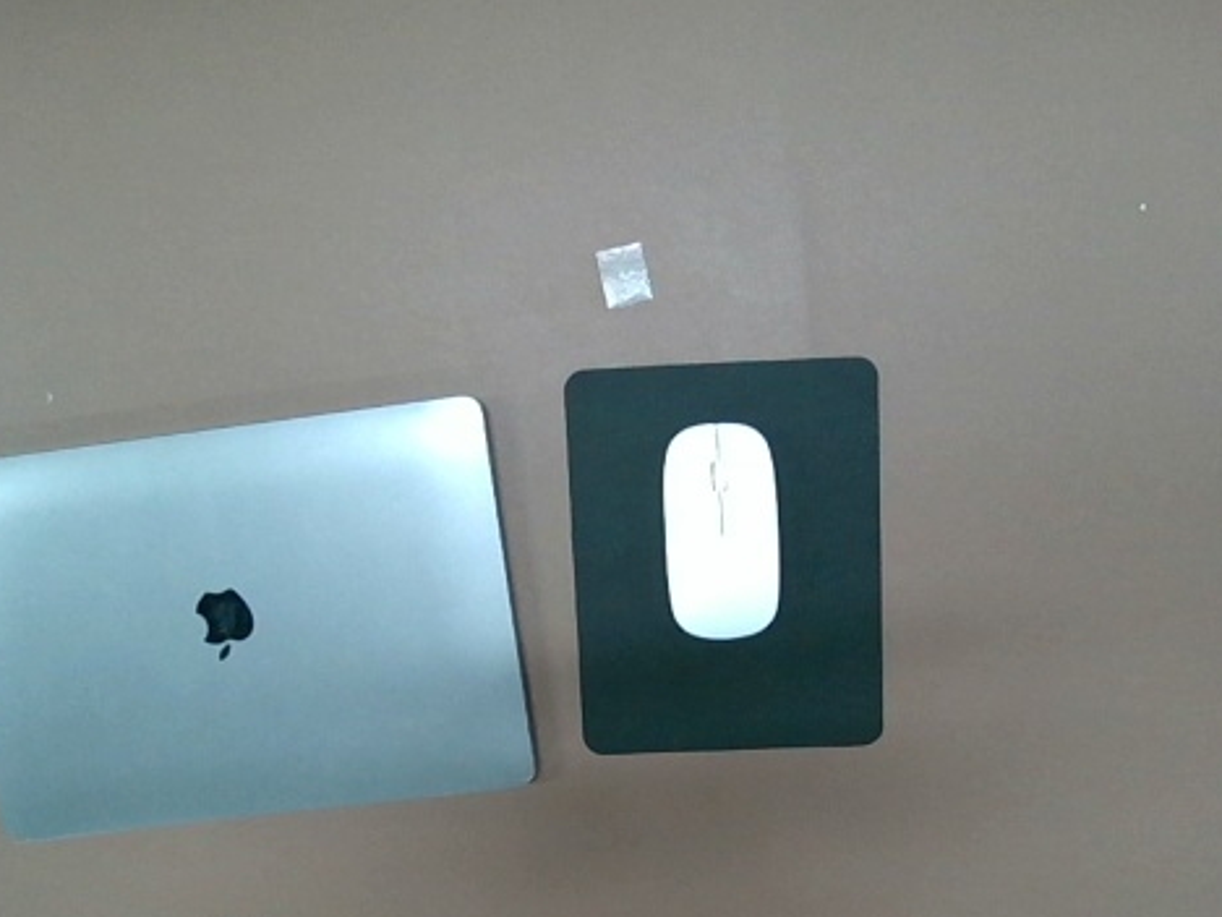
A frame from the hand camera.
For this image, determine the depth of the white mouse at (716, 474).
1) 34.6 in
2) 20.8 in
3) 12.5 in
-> 2
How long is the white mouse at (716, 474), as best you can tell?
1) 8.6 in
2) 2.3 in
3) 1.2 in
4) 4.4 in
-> 4
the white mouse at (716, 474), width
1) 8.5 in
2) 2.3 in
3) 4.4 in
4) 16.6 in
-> 2
